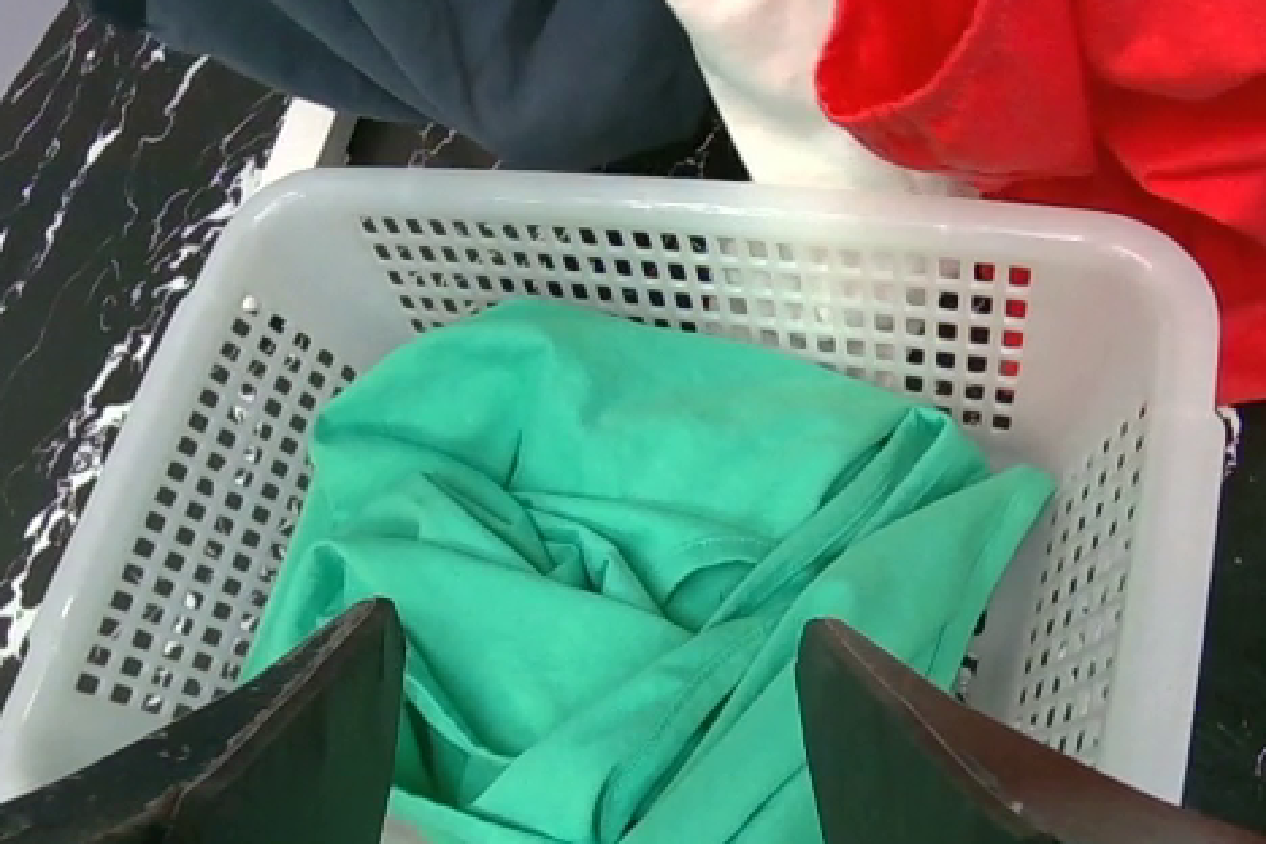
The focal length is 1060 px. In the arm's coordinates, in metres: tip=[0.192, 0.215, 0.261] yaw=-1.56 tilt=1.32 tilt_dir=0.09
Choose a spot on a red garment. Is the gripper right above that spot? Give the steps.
Red garment: pixel (1194, 41)
Where the gripper would land: (786, 813)
Offset right in the picture ≈ 0.125 m
Offset up in the picture ≈ 0.161 m
Picture right, in the arm's axes = (cos(yaw), sin(yaw)) = (cos(-1.56), sin(-1.56)) = (0.011, -1.000)
Picture up, in the arm's axes = (-sin(yaw), cos(yaw)) = (1.000, 0.011)
Move = offset right × picture right + offset up × picture up = 0.125 × (0.011, -1.000) + 0.161 × (1.000, 0.011) = (0.162, -0.123) m
Goal = tip + move = (0.192, 0.215) + (0.162, -0.123) = (0.354, 0.092) m
Length of the move = √(0.162² + (-0.123)²) = 0.203 m
Lined up (within 0.02 m)? 0.203 ≥ 0.02, so no
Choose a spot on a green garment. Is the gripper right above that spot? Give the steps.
Green garment: pixel (604, 509)
Where the gripper would land: (786, 813)
Offset right in the picture ≈ -0.054 m
Offset up in the picture ≈ 0.103 m
Picture right, in the arm's axes = (cos(yaw), sin(yaw)) = (cos(-1.56), sin(-1.56)) = (0.011, -1.000)
Picture up, in the arm's axes = (-sin(yaw), cos(yaw)) = (1.000, 0.011)
Move = offset right × picture right + offset up × picture up = -0.054 × (0.011, -1.000) + 0.103 × (1.000, 0.011) = (0.102, 0.055) m
Goal = tip + move = (0.192, 0.215) + (0.102, 0.055) = (0.294, 0.270) m
Length of the move = √(0.102² + 0.055²) = 0.116 m
Lined up (within 0.02 m)? 0.116 ≥ 0.02, so no
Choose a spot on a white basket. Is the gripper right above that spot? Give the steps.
White basket: pixel (1056, 325)
Where the gripper would land: (786, 813)
Offset right in the picture ≈ 0.095 m
Offset up in the picture ≈ 0.144 m
Picture right, in the arm's axes = (cos(yaw), sin(yaw)) = (cos(-1.56), sin(-1.56)) = (0.011, -1.000)
Picture up, in the arm's axes = (-sin(yaw), cos(yaw)) = (1.000, 0.011)
Move = offset right × picture right + offset up × picture up = 0.095 × (0.011, -1.000) + 0.144 × (1.000, 0.011) = (0.145, -0.093) m
Goal = tip + move = (0.192, 0.215) + (0.145, -0.093) = (0.337, 0.122) m
Length of the move = √(0.145² + (-0.093)²) = 0.172 m
Lined up (within 0.02 m)? 0.172 ≥ 0.02, so no
